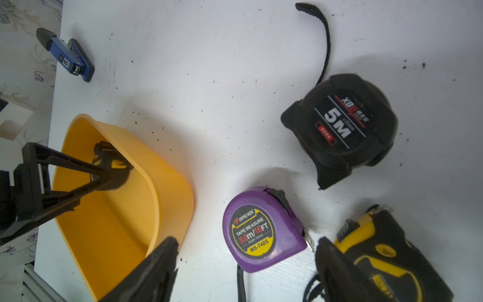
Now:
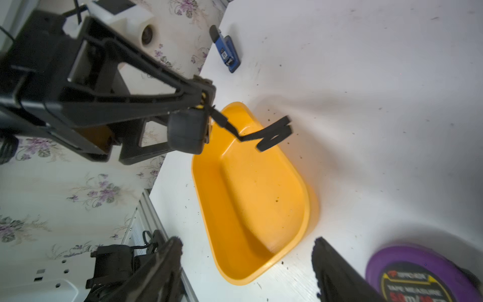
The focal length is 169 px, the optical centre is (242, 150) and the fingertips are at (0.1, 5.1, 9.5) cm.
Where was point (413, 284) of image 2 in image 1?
[249, 222]
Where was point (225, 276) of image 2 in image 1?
out of view
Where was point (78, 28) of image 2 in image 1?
out of view
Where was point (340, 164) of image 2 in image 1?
[199, 143]
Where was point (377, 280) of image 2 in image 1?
[229, 233]
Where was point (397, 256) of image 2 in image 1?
[236, 205]
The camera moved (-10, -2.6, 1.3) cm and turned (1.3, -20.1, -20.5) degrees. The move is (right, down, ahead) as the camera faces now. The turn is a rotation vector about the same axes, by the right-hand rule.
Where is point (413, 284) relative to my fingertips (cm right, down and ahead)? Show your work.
Same point in image 1: (249, 222)
Lens distortion: small
Corrected for the turn = (249, 222) rotated by (-1.3, 20.1, 20.5) degrees = (282, 239)
Disparity in x = 282 - 413 = -131 px
Pixels from centre = 282 - 242 = 40 px
Depth = (focal length * move right - pixels from centre * move ahead) / disparity = (169 * (-10) - 40 * 1.3) / (-131) = (-1690 - 52) / (-131) = -1742 / (-131) = 13.3 cm
Right of the camera ≈ 13.5 cm
Down from the camera ≈ 9.9 cm
From the fingertips = (right, down, depth) - fingertips = (13.5, 9.9, 13.3) - (0.1, 5.1, 9.5) = (13.4, 4.8, 3.8) cm
Between the fingers? no
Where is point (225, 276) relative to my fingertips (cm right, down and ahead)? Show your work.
Same point in image 1: out of view, so can't triangulate
Estimated depth ≈ 21.1 cm
Right of the camera ≈ -2.1 cm
Down from the camera ≈ 14.8 cm
From the fingertips = (right, down, depth) - fingertips = (-2.1, 14.8, 21.1) - (0.1, 5.1, 9.5) = (-2.2, 9.7, 11.6) cm
Between the fingers? no
